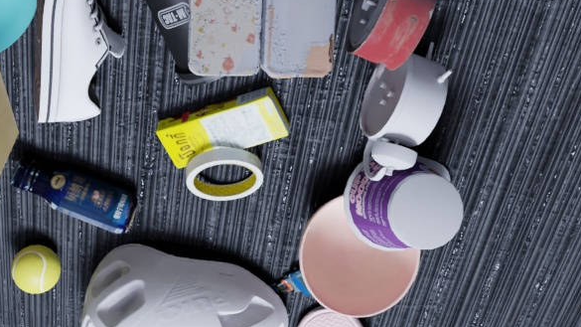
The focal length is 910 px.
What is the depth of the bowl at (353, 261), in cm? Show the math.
Opposite edges: (305, 227), (404, 297)
Actual size ≈ 15.0 cm
Size in the image = √((404 - 305)² + (297 - 227)²) = 121 px
Depth = focal length · actual size / size in the image = 910 · 15.0 / 121 = 112.8 cm
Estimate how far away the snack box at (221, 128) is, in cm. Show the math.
Opposite edges: (163, 147), (283, 109)
Actual size ≈ 15.0 cm
Size in the image = √((283 - 163)² + (147 - 109)²) = 126 px
Depth = focal length · actual size / size in the image = 910 · 15.0 / 126 = 108.3 cm
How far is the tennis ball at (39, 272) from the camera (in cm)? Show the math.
Opposite edges: (11, 269), (61, 269)
Actual size ≈ 6.9 cm
Size in the image = 61 - 11 = 50 px
Depth = focal length · actual size / size in the image = 910 · 6.9 / 50 = 125.6 cm
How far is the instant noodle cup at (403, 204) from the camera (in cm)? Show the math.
Opposite edges: (345, 202), (463, 202)
Actual size ≈ 13.4 cm
Size in the image = 463 - 345 = 118 px
Depth = focal length · actual size / size in the image = 910 · 13.4 / 118 = 103.3 cm
